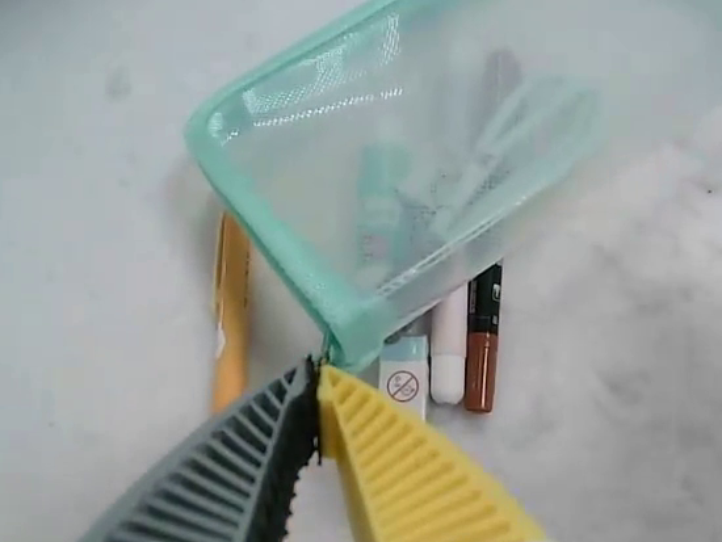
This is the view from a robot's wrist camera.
Seen from the camera, the small white eraser at (402, 378) lies at a depth of 19 cm.
The depth at the brown-black pen at (481, 337) is 20 cm.
Between the surface at (41, 124) and the orange pencil at (227, 312), the greater distance from the camera belongs to the surface at (41, 124).
The estimated distance from the small white eraser at (402, 378) to the orange pencil at (227, 312) is 7 cm.
The depth of the surface at (247, 345) is 21 cm.
The white stick at (445, 351) has a depth from the camera of 19 cm.
Measured point to point, the brown-black pen at (481, 337) and the surface at (162, 454) are 11 cm apart.
The depth of the surface at (162, 454) is 20 cm.
